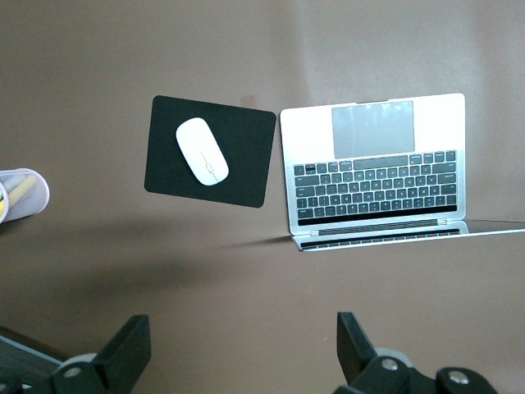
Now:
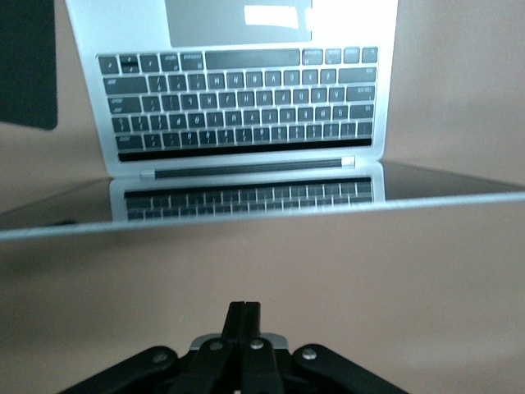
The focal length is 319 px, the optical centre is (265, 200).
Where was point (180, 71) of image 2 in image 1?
[338, 171]
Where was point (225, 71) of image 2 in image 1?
[364, 170]
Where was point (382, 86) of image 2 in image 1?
[460, 173]
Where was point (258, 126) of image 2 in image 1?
[383, 201]
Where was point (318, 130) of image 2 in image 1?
[421, 201]
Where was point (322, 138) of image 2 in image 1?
[424, 206]
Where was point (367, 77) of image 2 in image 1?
[450, 169]
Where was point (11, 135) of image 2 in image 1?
[237, 211]
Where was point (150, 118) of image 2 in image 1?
[319, 198]
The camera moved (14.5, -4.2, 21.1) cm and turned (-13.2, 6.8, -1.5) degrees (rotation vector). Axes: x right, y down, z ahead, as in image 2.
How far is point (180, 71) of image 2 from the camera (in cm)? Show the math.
In image 1: (338, 171)
Lens distortion: small
Corrected for the turn = (338, 171) rotated by (13.2, -6.8, 1.5) degrees = (303, 97)
Parallax in x = 303 - 180 = 123 px
Pixels from centre = 303 - 265 = 38 px
Depth = (focal length * move right - pixels from centre * move ahead) / parallax = (319 * 14.5 - 38 * 21.1) / 123 = (4625.5 - 801.8) / 123 = 3823.7 / 123 = 31.1 cm
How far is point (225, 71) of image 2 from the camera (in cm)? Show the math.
In image 1: (364, 170)
Lens distortion: small
Corrected for the turn = (364, 170) rotated by (13.2, -6.8, 1.5) degrees = (329, 97)
Parallax in x = 329 - 225 = 104 px
Pixels from centre = 329 - 265 = 64 px
Depth = (focal length * move right - pixels from centre * move ahead) / parallax = (319 * 14.5 - 64 * 21.1) / 104 = (4625.5 - 1350.4) / 104 = 3275.1 / 104 = 31.5 cm
